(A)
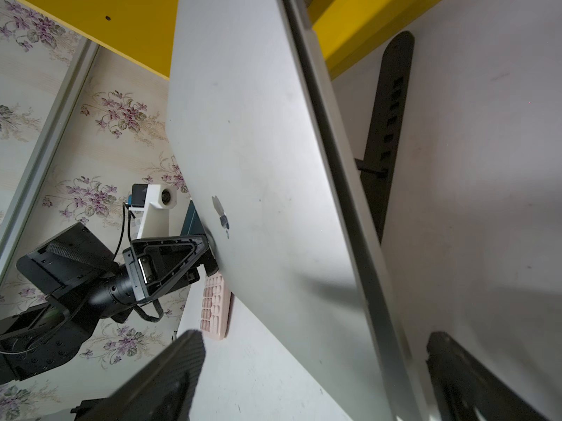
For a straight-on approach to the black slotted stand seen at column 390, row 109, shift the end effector 6.2 centimetres to the right and 7.0 centimetres up.
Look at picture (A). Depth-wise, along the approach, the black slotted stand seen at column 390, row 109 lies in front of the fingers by 13.7 centimetres.
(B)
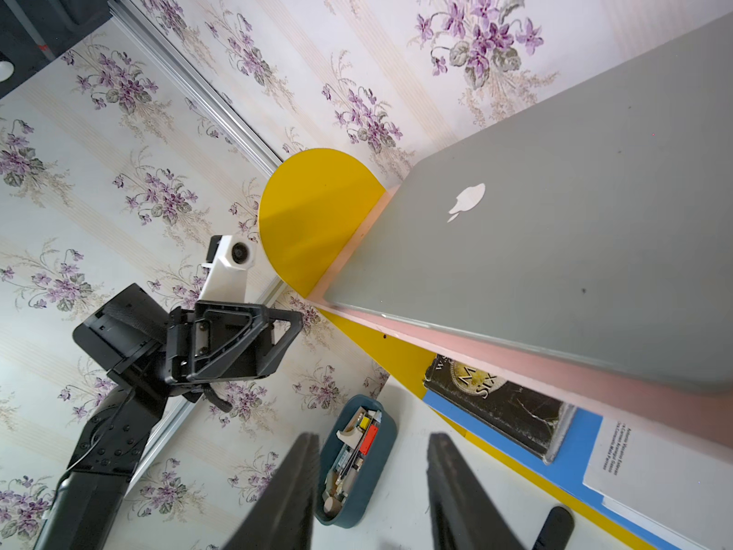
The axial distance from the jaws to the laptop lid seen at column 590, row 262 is 6.2 centimetres.
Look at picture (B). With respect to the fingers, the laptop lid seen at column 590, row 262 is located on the right.
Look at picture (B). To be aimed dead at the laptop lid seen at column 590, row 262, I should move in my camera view up.
